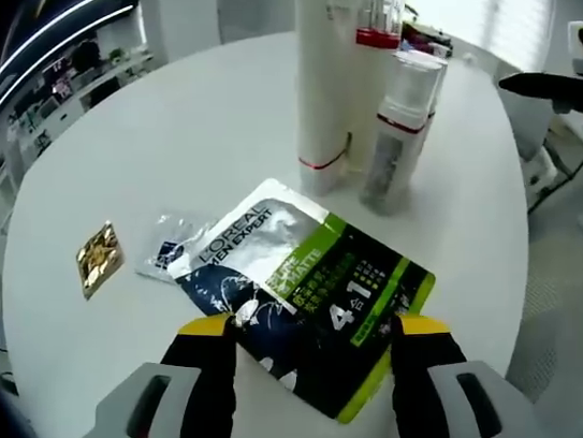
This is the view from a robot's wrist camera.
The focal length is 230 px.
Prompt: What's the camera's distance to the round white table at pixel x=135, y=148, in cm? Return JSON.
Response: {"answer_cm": 26.9}

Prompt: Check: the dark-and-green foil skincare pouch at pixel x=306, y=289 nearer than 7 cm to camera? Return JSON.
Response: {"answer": false}

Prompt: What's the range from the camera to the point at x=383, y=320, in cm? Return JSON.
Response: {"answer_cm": 12.4}

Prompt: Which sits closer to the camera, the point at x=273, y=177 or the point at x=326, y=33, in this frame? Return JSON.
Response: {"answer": "point at x=326, y=33"}

